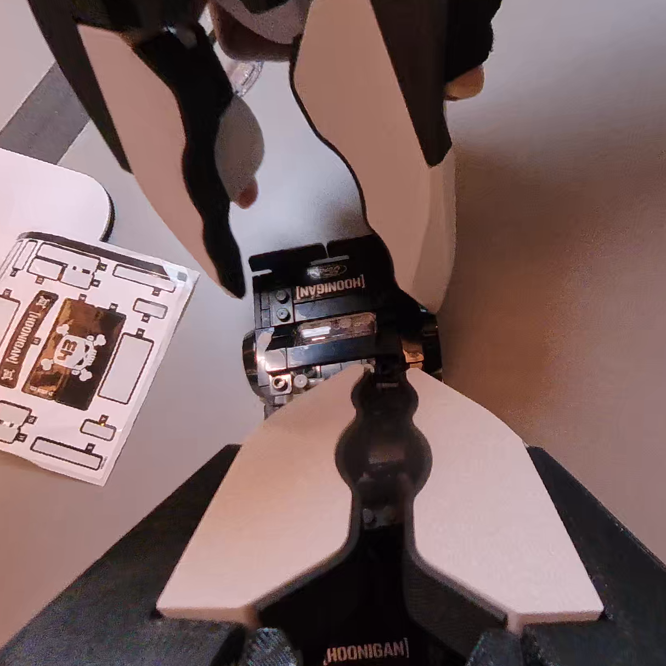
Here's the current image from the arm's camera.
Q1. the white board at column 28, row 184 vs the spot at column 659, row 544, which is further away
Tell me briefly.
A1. The white board at column 28, row 184 is further.

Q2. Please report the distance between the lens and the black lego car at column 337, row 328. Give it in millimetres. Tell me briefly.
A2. It's about 172 mm away.

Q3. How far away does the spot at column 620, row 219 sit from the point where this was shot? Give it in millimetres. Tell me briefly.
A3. About 192 mm.

